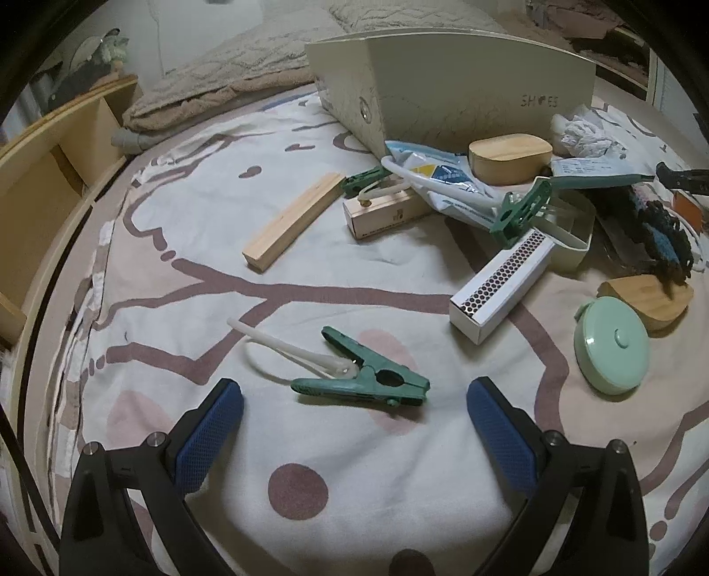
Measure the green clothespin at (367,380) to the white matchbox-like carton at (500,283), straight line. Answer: It comes to 6.9 centimetres.
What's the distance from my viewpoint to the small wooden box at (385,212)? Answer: About 15.0 centimetres from the camera.
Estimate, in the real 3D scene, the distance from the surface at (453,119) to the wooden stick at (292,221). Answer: approx 15.7 centimetres
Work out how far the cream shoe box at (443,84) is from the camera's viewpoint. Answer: It's about 14.6 centimetres away.
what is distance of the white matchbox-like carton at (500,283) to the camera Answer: The depth is 10.3 centimetres.
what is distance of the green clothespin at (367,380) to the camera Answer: It's roughly 10.1 centimetres from the lens.
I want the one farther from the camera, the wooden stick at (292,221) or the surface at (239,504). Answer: The wooden stick at (292,221) is the more distant one.
